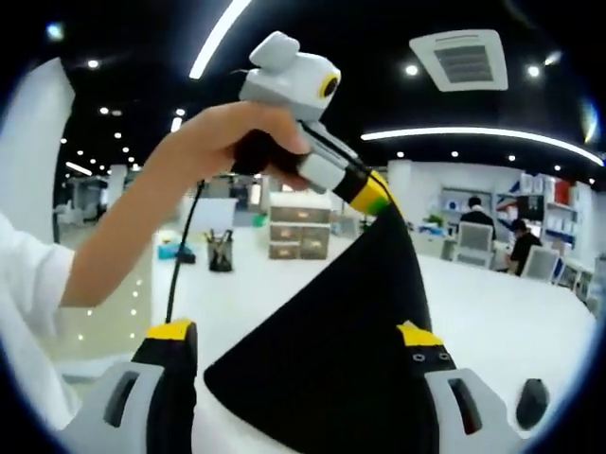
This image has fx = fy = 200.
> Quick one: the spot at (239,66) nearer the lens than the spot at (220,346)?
no
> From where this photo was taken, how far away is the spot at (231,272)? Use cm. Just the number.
58
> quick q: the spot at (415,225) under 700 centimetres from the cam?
yes
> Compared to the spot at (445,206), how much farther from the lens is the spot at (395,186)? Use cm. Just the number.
89
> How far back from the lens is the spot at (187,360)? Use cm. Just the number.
7
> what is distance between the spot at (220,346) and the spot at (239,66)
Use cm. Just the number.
299
